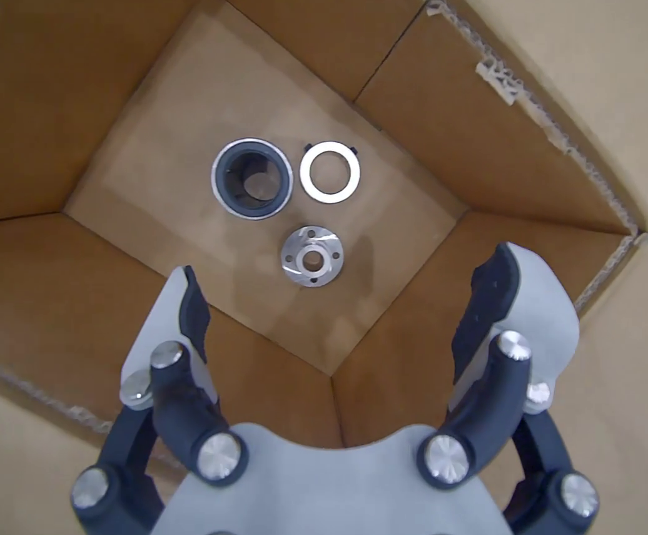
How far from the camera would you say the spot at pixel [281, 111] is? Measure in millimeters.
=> 238
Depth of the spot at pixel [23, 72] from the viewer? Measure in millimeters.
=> 135
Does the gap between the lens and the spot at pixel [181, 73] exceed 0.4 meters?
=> no
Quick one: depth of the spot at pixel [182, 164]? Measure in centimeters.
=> 24
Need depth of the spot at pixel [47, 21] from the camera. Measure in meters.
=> 0.13
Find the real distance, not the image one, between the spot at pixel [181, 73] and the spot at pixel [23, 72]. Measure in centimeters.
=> 11
